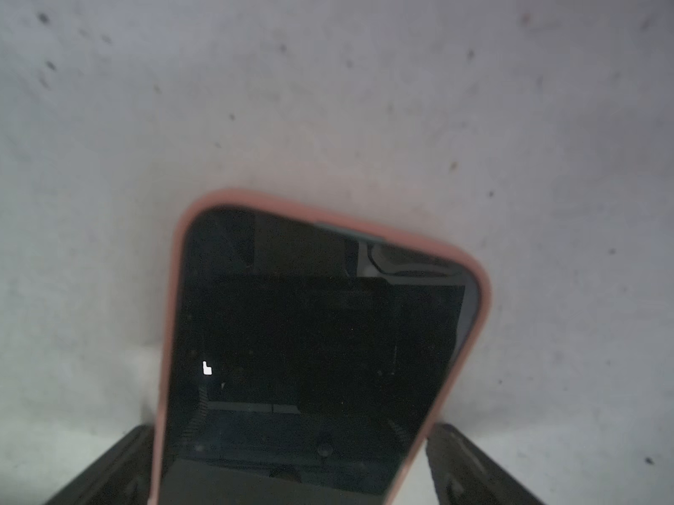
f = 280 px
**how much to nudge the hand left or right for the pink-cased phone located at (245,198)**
Roughly 1.2cm left.

